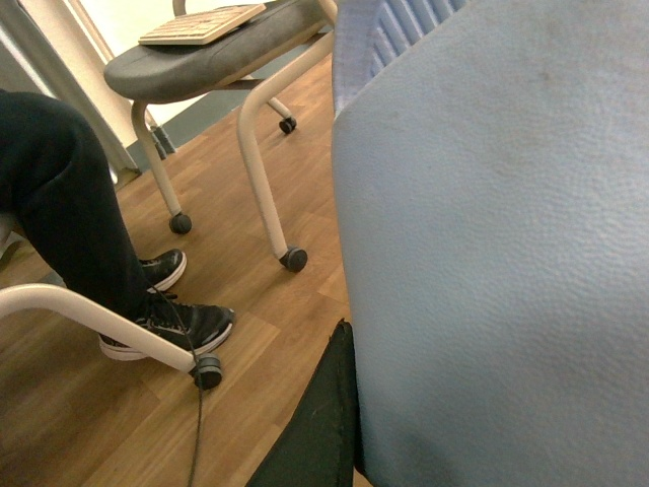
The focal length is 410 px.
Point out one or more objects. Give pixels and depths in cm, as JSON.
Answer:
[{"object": "grey-seated chair", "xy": [204, 61], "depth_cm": 69.6}]

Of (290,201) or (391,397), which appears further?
(290,201)

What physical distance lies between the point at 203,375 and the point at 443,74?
0.767 m

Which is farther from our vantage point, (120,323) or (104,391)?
(104,391)

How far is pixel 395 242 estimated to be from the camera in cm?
7.0

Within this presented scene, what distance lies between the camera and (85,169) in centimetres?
60.9

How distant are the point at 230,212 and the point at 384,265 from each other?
1177 millimetres

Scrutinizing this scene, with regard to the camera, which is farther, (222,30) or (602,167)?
(222,30)

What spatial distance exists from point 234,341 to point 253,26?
59.8 cm

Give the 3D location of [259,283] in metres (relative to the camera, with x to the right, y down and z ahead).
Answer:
(-0.149, 0.079, 0.932)

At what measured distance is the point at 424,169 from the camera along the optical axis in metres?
0.066

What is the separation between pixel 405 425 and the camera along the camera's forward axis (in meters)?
0.069

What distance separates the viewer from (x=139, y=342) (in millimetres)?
660

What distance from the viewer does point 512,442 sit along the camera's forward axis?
0.060 m

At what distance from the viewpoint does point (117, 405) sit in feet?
2.677

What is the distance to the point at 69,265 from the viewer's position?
2.182 ft

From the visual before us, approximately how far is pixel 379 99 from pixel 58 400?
3.514 ft

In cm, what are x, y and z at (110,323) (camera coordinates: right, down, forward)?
(-32.6, 11.3, 61.3)
